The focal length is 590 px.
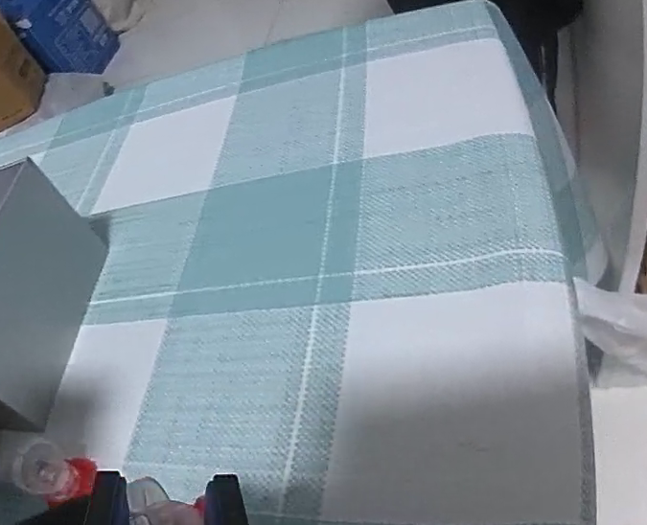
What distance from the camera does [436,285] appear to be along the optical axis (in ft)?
0.636

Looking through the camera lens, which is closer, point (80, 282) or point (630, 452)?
point (80, 282)

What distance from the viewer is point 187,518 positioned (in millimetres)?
114

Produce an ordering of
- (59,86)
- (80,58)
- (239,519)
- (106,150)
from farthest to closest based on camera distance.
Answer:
(80,58)
(59,86)
(106,150)
(239,519)

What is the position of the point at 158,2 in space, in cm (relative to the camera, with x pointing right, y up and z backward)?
(-43.7, 77.8, -157.5)

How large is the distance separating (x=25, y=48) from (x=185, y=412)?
129.7 centimetres

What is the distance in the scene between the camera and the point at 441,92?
0.256 m

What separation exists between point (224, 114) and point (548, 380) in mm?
214

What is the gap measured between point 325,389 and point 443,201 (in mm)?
83

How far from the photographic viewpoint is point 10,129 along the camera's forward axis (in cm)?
109.6

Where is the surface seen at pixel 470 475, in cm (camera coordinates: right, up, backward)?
(4.2, -5.6, -15.1)

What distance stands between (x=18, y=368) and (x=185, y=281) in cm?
7.5

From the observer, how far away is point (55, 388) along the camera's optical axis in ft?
0.709

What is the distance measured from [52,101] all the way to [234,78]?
3.261 ft

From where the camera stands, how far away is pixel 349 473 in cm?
16.2

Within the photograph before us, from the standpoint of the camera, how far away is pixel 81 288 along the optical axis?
0.792 feet

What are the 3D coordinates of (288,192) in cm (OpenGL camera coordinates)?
(-1.4, 2.9, -24.7)

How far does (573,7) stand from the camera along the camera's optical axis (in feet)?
1.369

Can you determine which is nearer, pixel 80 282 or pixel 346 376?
pixel 346 376

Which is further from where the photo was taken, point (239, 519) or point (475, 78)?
point (475, 78)

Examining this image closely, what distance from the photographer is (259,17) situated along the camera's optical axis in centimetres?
129.9

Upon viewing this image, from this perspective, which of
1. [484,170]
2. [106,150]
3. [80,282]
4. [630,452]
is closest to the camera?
[484,170]

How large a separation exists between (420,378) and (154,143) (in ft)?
0.678
